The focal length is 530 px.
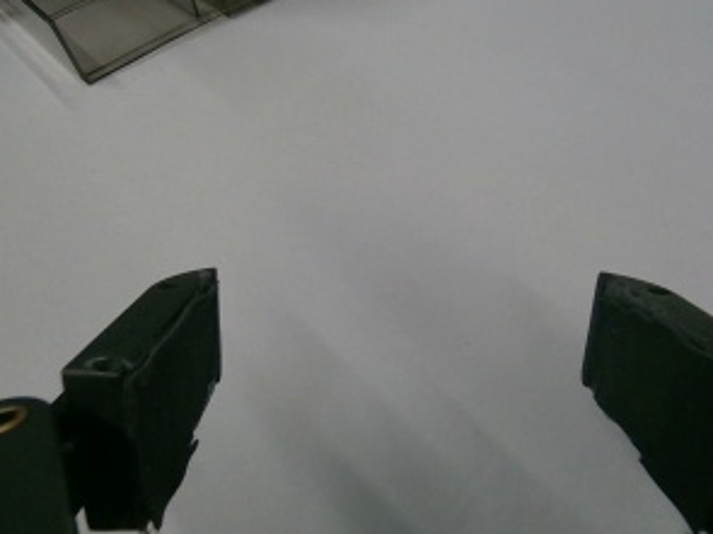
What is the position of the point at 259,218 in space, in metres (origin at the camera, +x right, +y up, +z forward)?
(-0.033, 0.016, 0.178)

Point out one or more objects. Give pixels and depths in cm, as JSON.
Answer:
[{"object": "box", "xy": [129, 8], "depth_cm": 27.6}]

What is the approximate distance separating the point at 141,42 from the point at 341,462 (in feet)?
0.740

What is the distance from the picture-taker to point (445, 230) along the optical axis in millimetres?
169

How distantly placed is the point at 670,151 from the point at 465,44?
98 millimetres

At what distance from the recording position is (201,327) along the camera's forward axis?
86 millimetres

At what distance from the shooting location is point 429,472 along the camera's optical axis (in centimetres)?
12.5

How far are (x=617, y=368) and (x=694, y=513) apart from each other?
0.078 ft

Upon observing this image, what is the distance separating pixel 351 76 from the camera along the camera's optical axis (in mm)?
225

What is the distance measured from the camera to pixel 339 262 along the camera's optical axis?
0.165 metres

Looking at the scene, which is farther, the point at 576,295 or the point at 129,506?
the point at 576,295

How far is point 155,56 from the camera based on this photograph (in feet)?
0.814

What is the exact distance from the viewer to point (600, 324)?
0.094 metres

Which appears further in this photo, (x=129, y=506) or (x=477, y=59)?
(x=477, y=59)

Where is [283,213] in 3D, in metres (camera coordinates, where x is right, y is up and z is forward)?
(-0.025, 0.018, 0.179)

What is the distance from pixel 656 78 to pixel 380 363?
6.44 inches

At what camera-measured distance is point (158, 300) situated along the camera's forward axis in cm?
8.3

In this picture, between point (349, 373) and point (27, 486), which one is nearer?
point (27, 486)
